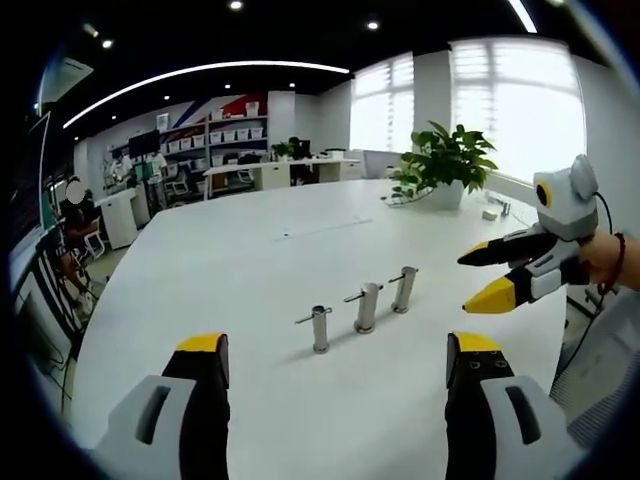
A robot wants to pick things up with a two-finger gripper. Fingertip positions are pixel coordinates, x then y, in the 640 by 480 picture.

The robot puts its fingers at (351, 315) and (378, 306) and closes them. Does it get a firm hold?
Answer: No

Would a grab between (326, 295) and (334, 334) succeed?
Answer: No

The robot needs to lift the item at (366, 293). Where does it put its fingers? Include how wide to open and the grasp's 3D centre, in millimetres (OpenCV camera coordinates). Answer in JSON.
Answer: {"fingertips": [[351, 305], [379, 315]], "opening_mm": 36, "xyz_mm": [38, 77, 232]}

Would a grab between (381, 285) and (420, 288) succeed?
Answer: Yes

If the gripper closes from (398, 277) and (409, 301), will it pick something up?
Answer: Yes

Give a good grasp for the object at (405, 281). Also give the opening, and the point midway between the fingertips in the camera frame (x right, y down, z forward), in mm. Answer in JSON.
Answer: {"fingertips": [[380, 288], [422, 289]], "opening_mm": 59, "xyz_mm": [92, 61, 266]}

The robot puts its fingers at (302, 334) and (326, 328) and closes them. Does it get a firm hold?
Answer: No

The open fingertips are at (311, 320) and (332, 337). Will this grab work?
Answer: Yes

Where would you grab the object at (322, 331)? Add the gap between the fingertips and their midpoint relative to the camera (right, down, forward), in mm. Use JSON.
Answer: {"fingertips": [[308, 325], [333, 335]], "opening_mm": 30, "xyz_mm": [-12, 91, 206]}

